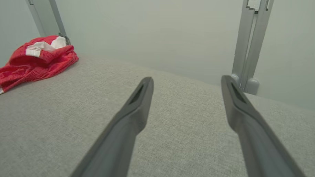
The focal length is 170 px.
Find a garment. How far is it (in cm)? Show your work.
Location: (27, 63)
Edge pixels: (18, 48), (31, 81)
Size in pixels = √((31 − 18)² + (81 − 48)²) = 35 px
Real size ≈ 7.0 cm
Distance = focal length × real size / size in pixels = 170 × 7.0 / 35 = 34.0 cm
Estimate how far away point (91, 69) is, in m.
0.386
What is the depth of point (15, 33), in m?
0.795
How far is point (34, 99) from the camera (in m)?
0.289
